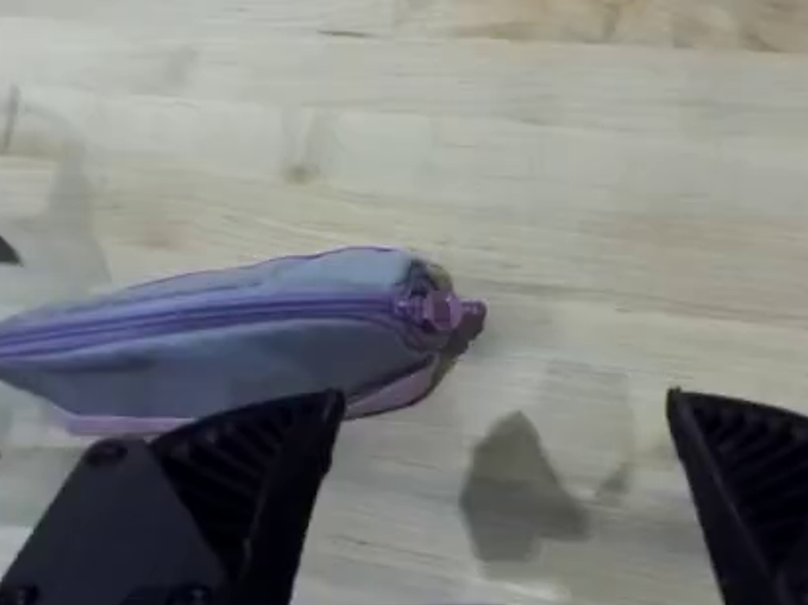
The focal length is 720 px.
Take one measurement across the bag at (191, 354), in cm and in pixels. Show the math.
True span ≈ 23.6 cm
Opposite edges: (7, 382), (484, 312)
Apparent span = √((484 - 7)² + (382 - 312)²) = 482 px
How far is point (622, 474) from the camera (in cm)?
34.5
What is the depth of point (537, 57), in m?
0.383
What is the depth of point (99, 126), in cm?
43.4
